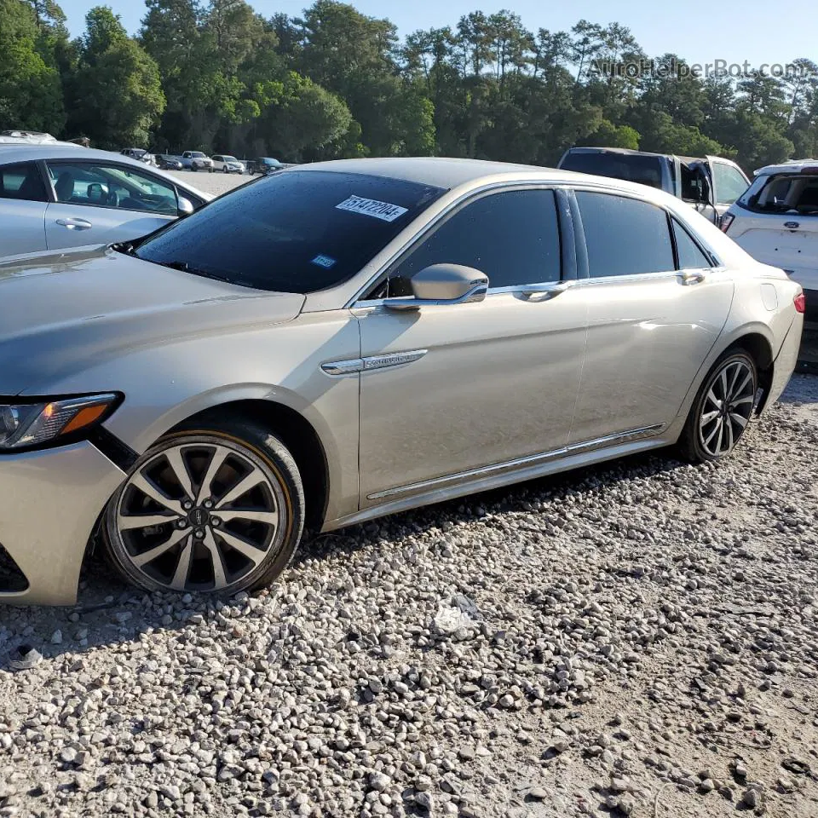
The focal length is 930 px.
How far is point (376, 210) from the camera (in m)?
4.05
